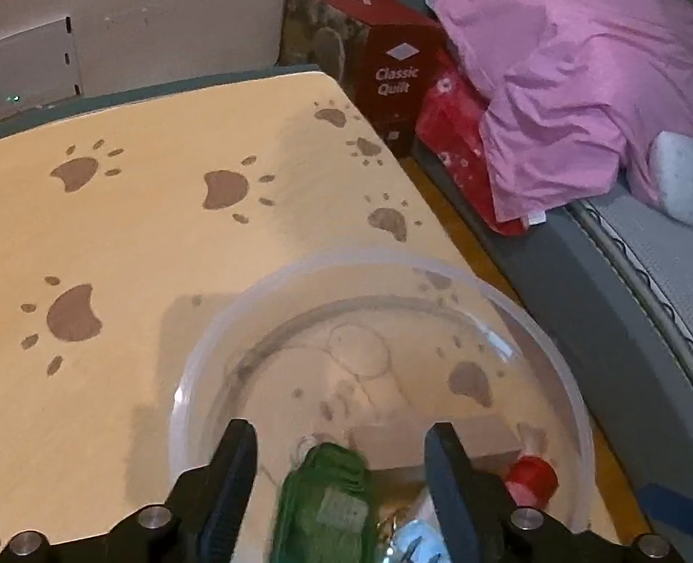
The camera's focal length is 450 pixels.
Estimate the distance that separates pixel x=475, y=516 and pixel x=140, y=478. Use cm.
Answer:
18.7 centimetres
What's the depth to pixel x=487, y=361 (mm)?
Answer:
278 millimetres
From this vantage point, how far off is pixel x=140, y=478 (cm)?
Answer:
19.9 centimetres
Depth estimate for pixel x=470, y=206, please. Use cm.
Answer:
134.5 centimetres
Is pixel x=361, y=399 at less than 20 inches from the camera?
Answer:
yes
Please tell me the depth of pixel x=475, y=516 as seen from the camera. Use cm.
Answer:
7.7 centimetres
